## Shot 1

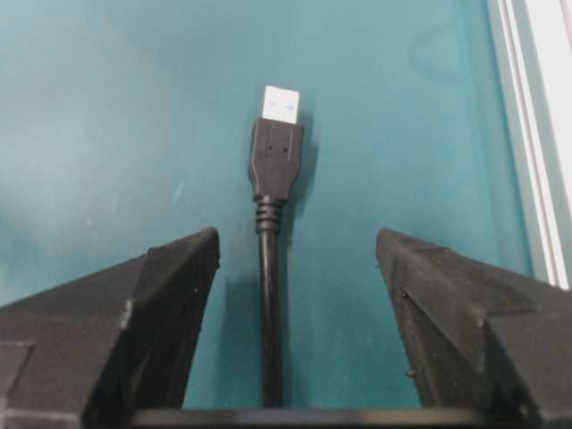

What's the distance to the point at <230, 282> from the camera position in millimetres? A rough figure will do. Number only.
169

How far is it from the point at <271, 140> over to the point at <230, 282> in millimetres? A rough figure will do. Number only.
43

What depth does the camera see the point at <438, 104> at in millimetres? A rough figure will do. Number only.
194

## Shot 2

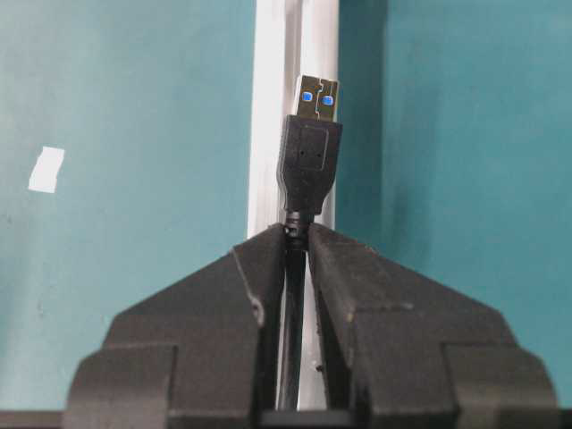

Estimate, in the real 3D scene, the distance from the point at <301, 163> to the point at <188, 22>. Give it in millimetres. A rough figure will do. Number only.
111

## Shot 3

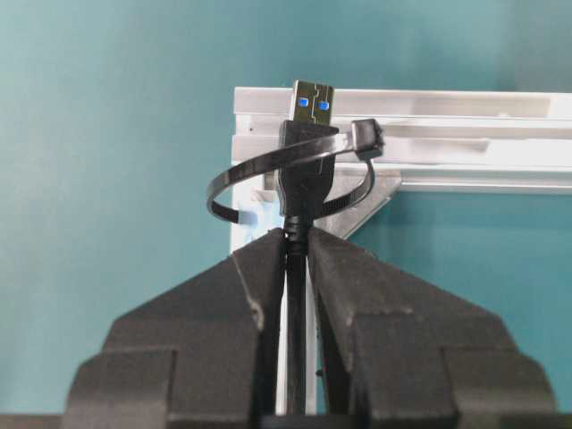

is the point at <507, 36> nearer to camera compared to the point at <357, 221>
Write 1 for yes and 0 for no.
0

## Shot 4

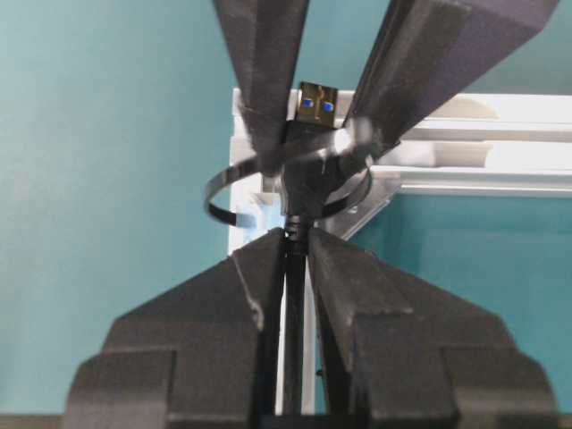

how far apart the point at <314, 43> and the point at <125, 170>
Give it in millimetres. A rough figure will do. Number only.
92

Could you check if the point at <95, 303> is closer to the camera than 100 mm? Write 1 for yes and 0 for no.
0

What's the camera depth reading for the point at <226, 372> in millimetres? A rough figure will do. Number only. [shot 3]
71

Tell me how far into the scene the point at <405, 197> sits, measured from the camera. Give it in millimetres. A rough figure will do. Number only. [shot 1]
180

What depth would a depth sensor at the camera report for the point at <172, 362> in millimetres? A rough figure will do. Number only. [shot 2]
71

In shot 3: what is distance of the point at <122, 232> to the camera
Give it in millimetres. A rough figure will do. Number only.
221

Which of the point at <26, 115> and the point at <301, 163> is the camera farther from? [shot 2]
point at <26, 115>

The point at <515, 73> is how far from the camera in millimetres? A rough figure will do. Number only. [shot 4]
232

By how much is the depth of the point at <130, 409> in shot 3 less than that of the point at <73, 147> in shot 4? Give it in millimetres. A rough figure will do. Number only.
163

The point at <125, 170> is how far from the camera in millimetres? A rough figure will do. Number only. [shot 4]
226

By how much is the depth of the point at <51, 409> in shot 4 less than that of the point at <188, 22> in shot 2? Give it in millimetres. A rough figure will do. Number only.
32

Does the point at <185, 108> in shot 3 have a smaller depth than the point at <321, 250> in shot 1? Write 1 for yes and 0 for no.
0

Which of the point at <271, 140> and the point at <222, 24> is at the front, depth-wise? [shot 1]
point at <271, 140>

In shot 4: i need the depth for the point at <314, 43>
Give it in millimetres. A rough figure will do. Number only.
238

